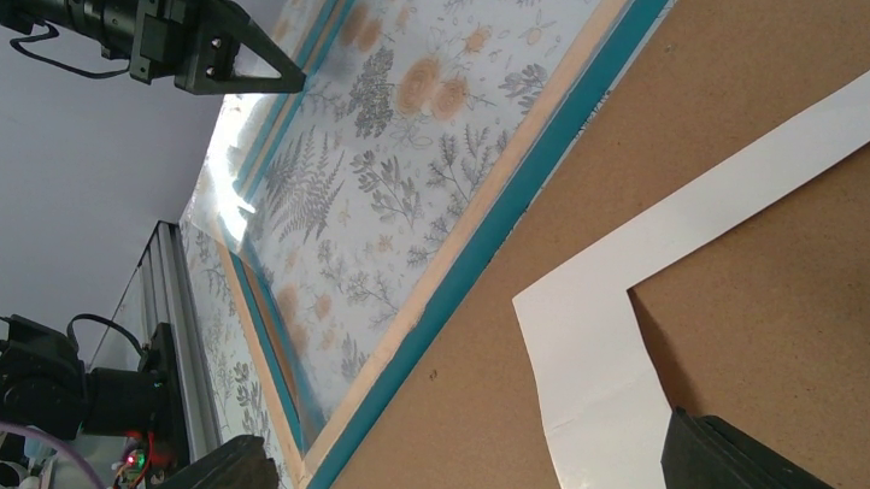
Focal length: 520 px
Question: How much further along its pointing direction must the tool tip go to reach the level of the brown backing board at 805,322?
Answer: 64 mm

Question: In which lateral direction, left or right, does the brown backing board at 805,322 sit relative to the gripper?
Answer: right

